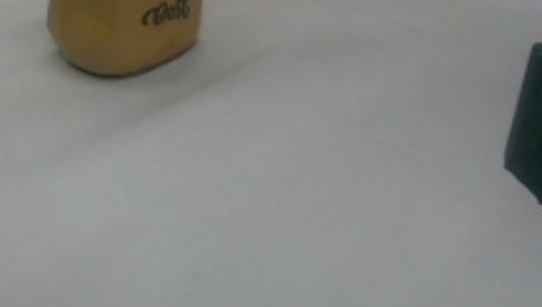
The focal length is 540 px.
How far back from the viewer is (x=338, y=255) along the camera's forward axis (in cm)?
20.0

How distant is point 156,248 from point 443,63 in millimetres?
206

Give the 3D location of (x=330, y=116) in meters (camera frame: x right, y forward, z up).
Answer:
(0.028, 0.267, 0.019)

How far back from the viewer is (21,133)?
232 mm

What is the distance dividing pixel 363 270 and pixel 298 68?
0.444ft

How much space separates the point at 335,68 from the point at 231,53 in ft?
0.19

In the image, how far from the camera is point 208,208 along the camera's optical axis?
21.1cm

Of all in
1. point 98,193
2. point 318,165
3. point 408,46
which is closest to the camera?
point 98,193

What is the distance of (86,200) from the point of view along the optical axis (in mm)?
206

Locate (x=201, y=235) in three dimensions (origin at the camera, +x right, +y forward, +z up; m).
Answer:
(-0.026, 0.199, -0.030)

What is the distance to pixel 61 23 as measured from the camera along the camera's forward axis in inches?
10.31

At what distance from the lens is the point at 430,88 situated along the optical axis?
0.973 ft

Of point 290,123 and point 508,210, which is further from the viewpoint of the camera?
point 290,123

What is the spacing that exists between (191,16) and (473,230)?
171mm

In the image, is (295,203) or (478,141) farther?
(478,141)

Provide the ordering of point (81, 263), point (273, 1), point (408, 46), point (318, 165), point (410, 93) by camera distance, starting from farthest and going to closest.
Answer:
point (273, 1) > point (408, 46) > point (410, 93) > point (318, 165) > point (81, 263)

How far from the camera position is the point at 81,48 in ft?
0.86

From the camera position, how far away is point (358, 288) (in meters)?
0.19

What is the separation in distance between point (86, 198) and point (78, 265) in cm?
3.3

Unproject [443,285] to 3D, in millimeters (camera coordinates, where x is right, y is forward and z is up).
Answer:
(57, 195, -44)

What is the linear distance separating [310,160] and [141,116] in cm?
8.1

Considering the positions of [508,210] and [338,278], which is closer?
[338,278]

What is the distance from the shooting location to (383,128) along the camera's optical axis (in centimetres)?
26.4
